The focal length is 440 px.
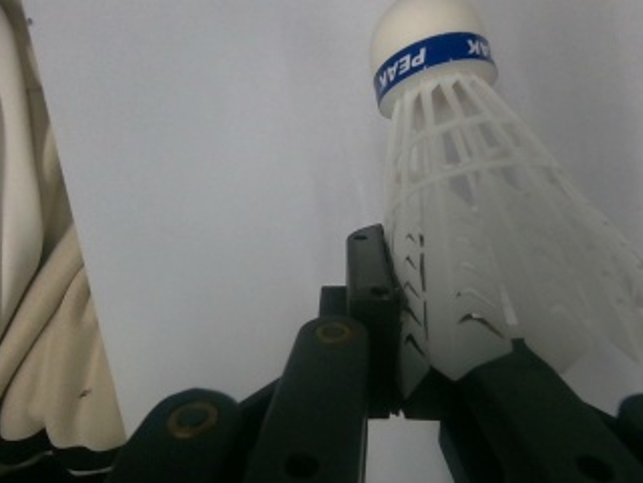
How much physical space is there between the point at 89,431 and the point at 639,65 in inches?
11.59

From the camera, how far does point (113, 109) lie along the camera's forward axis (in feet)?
0.52

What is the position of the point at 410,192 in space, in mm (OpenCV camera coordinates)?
(14, -8, 70)

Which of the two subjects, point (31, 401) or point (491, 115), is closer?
point (491, 115)

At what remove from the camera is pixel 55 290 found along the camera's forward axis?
0.742ft

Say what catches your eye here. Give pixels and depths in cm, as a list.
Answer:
- white plastic shuttlecock [479,232]: 6.5 cm

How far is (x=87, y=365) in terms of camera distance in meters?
0.23

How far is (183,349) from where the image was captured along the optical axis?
6.40 inches

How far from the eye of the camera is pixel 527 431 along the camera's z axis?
5.1 centimetres

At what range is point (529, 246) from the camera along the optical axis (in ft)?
0.21

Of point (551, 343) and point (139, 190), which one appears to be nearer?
point (551, 343)

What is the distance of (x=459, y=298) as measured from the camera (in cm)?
6.7

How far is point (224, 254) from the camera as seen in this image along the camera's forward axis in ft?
0.52

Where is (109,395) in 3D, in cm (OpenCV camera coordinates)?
(-11.0, 8.0, 23.2)

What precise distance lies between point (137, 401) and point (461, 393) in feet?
0.46

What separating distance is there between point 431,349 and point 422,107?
39mm

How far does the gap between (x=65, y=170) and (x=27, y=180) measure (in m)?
0.07

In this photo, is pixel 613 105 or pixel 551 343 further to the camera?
pixel 613 105
